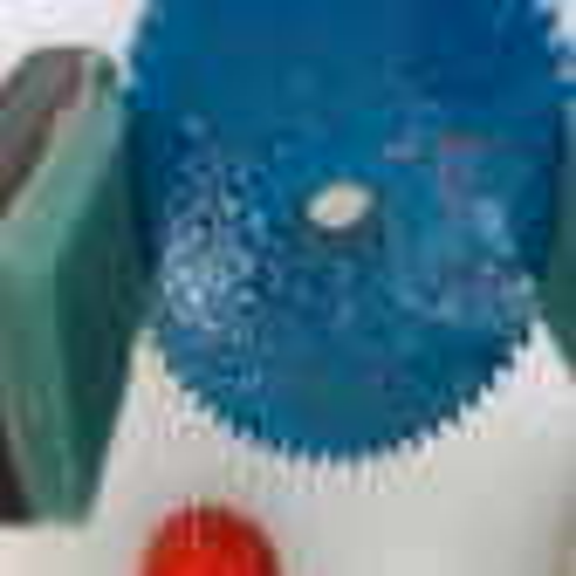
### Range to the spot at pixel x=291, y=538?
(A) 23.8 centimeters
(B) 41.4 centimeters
A

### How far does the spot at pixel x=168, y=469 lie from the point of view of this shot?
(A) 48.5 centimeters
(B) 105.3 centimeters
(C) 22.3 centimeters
C

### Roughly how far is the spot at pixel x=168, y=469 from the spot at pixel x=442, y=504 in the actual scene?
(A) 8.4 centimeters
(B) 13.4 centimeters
B

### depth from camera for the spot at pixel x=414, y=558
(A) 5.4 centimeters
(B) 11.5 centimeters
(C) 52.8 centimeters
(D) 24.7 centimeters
D

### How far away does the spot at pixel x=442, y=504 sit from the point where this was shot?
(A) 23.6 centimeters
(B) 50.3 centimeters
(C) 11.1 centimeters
A

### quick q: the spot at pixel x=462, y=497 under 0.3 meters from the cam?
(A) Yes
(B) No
A

